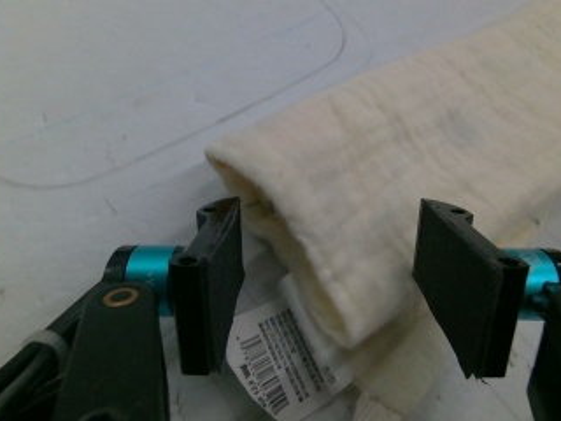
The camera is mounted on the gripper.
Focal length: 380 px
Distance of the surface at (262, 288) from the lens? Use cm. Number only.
9.6

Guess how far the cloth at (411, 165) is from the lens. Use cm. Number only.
10.1

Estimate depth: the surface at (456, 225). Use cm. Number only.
7.6

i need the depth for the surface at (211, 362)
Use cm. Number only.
6.8

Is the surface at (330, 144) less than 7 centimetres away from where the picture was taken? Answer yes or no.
no

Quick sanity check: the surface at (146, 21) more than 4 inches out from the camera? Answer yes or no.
yes

